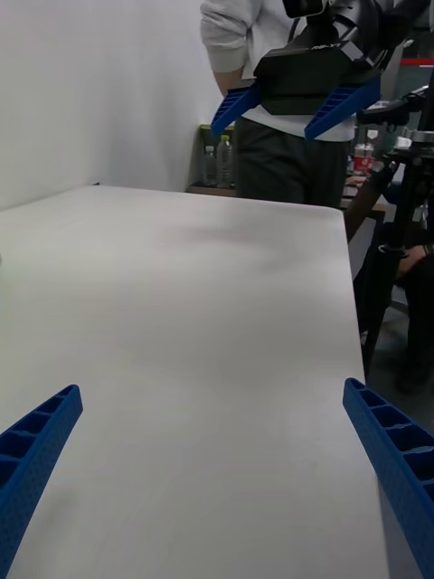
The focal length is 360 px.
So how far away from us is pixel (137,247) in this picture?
approximately 50.1 cm
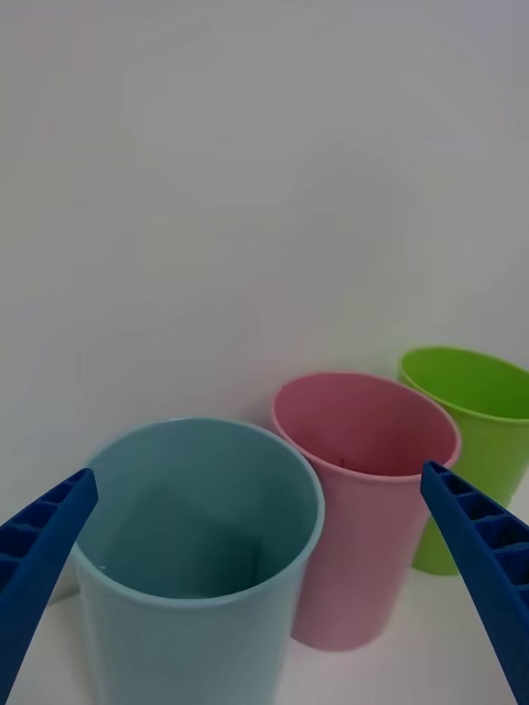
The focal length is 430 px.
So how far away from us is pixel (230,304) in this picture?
approximately 40.9 cm
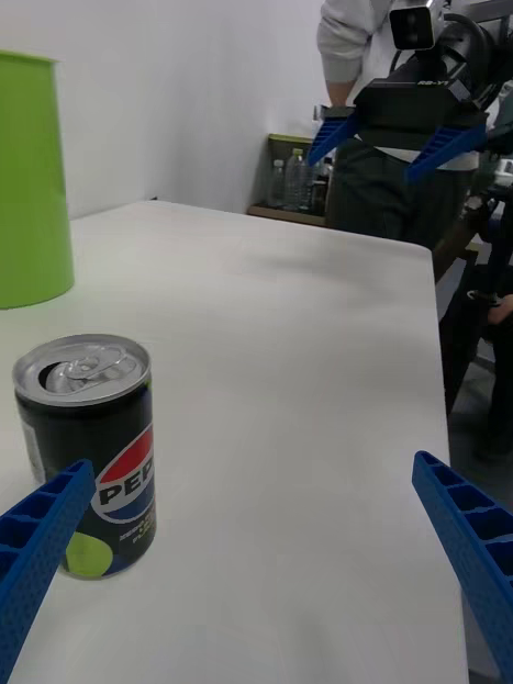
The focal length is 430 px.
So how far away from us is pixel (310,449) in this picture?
approximately 28.7 cm
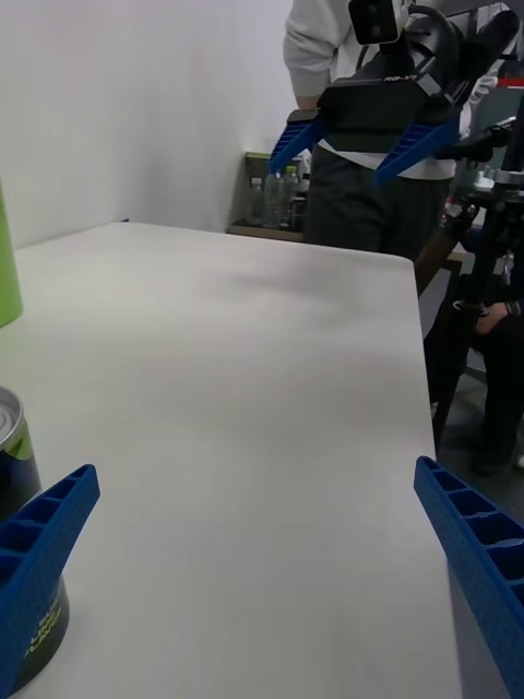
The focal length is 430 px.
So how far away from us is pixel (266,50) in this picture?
approximately 153.1 cm
